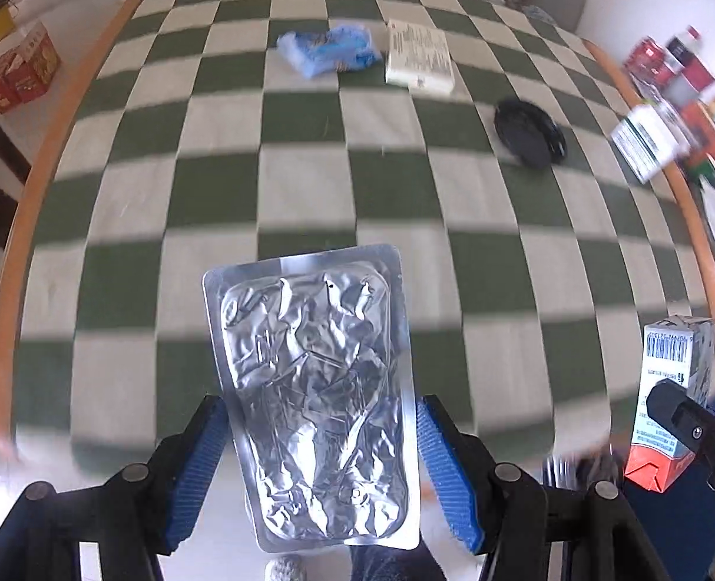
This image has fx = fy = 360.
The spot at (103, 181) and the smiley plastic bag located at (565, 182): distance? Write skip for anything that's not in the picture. skip
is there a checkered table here Yep.
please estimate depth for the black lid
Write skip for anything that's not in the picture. Seen from the camera, the black lid lies at a depth of 13.4 inches.
